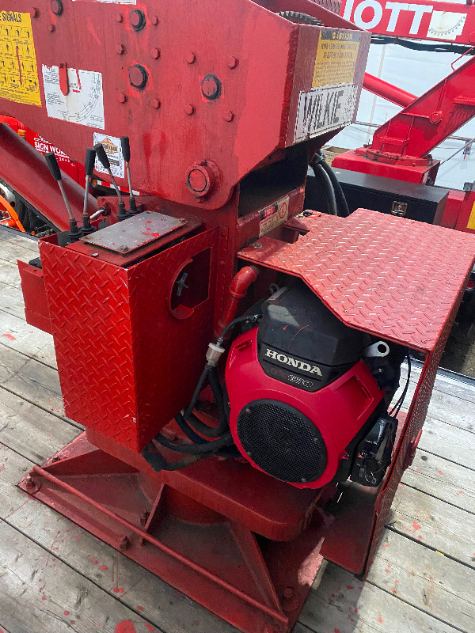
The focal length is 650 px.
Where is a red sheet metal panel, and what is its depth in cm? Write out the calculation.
Pixel: (127, 337)
Edges: (127, 267), (127, 446)
Size in the image = 446 - 267 = 179 px
True size ≈ 43.3 cm
Depth = focal length * true size / size in the image = 650 * 43.3 / 179 = 157.2 cm
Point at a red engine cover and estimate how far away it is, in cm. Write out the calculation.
Pixel: (317, 405)
Edges: (226, 372), (363, 424)
Size in the image = sqrt((363 - 226)^2 + (424 - 372)^2) = 147 px
True size ≈ 33.9 cm
Depth = focal length * true size / size in the image = 650 * 33.9 / 147 = 149.9 cm
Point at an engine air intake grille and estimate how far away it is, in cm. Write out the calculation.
Pixel: (282, 441)
Edges: (241, 409), (321, 473)
Size in the image = sqrt((321 - 241)^2 + (473 - 409)^2) = 102 px
True size ≈ 24.0 cm
Depth = focal length * true size / size in the image = 650 * 24.0 / 102 = 152.9 cm
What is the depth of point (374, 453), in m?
1.525
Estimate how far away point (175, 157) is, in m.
1.594
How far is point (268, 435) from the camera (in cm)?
153.4
